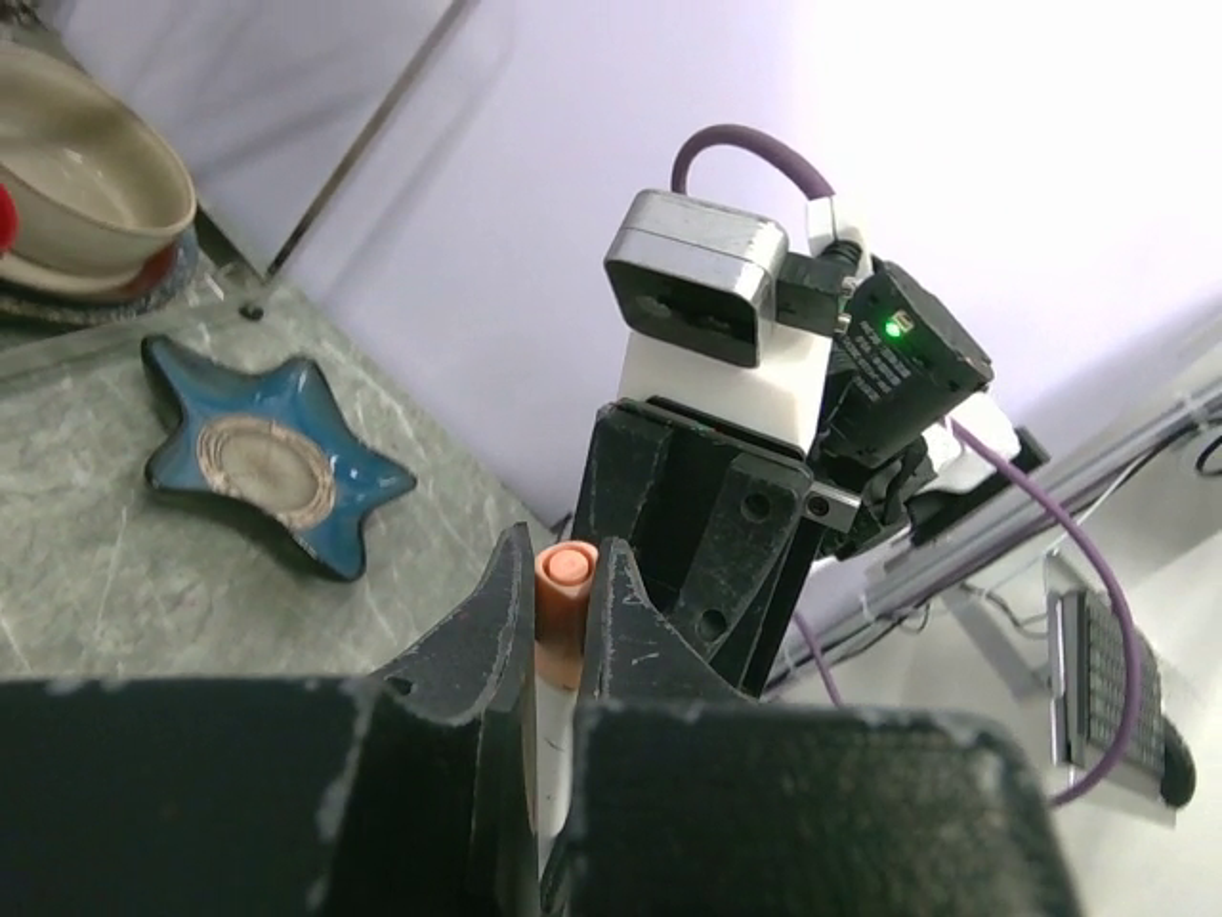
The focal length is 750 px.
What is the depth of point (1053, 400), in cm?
71.9
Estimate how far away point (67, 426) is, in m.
0.461
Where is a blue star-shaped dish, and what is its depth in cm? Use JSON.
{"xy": [260, 440], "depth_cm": 56.3}
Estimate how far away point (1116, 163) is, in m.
0.633
